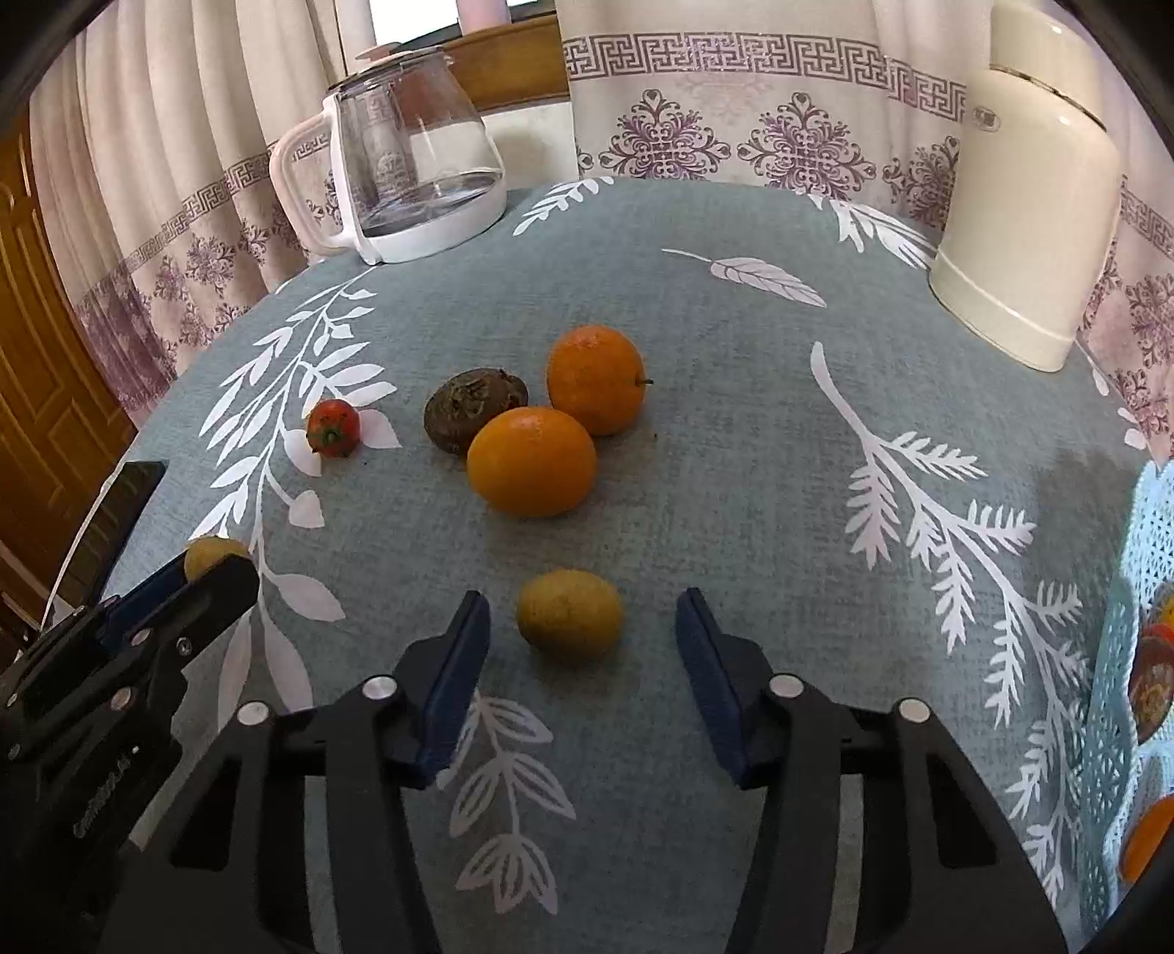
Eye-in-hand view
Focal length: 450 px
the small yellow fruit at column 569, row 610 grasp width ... 2.8 cm
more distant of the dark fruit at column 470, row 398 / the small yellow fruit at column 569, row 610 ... the dark fruit
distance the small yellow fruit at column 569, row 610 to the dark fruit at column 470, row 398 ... 9.2 cm
